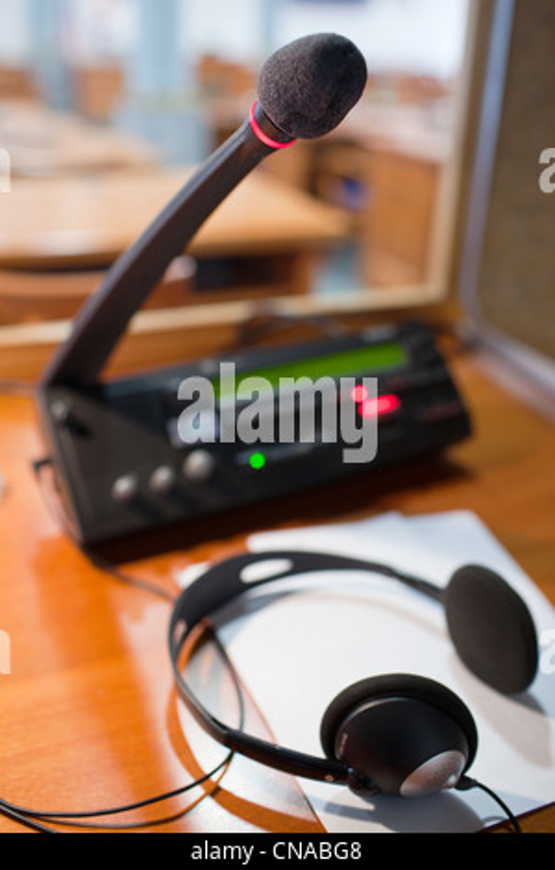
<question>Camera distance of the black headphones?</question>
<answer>50.2 centimeters</answer>
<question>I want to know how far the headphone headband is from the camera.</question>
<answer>62.9 centimeters</answer>
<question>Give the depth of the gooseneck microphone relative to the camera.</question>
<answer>53.4 centimeters</answer>
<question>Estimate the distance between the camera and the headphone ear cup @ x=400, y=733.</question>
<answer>50.2 centimeters</answer>
